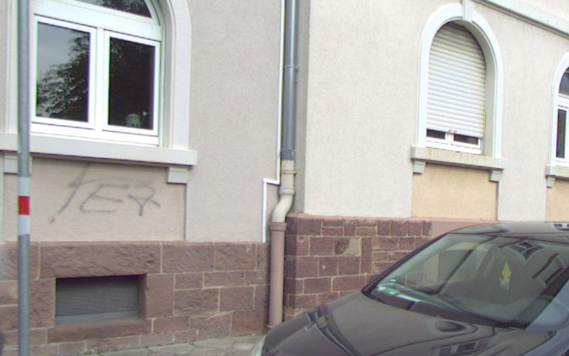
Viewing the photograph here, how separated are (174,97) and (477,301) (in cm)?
325

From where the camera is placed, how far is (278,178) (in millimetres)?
6677

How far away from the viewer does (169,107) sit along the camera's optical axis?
5.95 meters

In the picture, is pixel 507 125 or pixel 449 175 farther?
pixel 507 125

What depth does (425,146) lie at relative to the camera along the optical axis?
7555 millimetres

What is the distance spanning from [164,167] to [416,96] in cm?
324

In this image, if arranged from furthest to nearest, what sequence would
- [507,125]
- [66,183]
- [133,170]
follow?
1. [507,125]
2. [133,170]
3. [66,183]

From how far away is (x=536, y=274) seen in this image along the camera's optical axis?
14.4 feet

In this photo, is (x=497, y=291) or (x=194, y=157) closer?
(x=497, y=291)

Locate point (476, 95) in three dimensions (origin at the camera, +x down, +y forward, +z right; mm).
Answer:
(-1079, 8490, 2635)

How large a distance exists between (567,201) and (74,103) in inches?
323

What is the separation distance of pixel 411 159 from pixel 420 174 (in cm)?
28

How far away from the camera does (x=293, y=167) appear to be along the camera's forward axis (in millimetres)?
6645

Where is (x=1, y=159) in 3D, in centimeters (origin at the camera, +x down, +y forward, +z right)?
(-13, 511, -223)

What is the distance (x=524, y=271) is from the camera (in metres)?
4.49

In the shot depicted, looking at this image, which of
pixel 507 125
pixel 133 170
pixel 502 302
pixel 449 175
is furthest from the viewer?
pixel 507 125

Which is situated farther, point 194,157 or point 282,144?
point 282,144

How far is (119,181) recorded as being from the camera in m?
5.70

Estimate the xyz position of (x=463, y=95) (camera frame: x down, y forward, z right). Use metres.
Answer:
(-1.06, 8.32, 2.40)

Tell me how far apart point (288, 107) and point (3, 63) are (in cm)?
271

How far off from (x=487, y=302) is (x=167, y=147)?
313 centimetres

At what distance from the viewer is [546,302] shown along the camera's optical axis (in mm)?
4270

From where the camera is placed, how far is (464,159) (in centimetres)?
798
